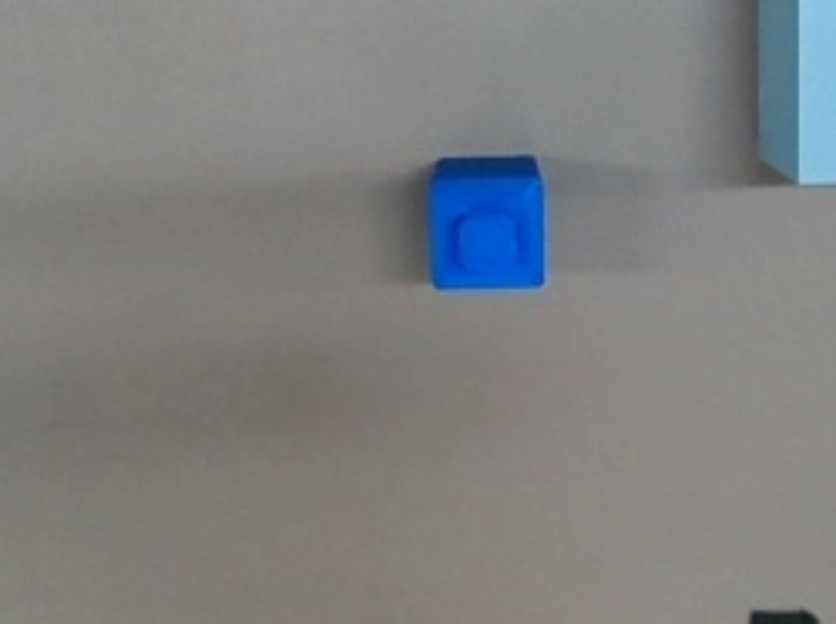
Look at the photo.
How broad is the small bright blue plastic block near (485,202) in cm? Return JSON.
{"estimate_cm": 4.5}
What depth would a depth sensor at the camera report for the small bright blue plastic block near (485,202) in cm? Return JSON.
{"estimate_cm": 52.3}
